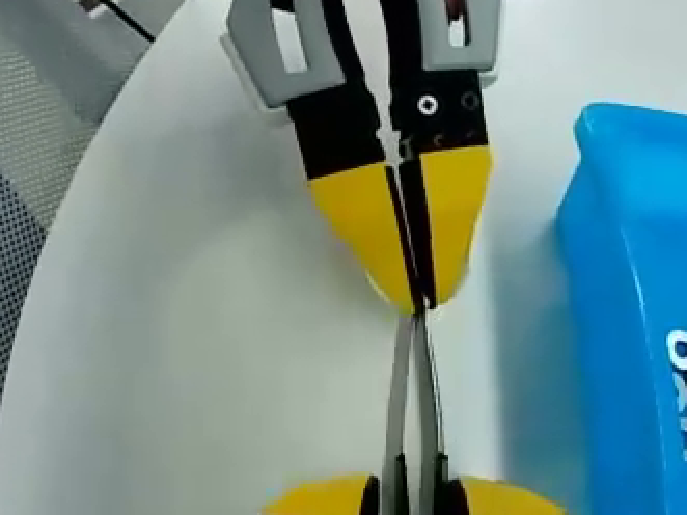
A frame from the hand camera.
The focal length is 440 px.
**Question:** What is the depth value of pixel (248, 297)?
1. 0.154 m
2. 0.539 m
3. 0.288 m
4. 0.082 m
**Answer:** 1

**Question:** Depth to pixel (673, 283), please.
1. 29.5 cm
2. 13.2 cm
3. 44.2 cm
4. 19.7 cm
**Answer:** 2

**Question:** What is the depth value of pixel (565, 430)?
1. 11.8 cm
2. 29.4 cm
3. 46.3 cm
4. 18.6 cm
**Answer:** 1

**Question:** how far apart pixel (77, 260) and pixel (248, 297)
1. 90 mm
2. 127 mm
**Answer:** 1

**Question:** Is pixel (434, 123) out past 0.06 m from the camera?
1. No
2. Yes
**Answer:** 2

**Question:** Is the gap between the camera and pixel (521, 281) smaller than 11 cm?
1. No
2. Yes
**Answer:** 1

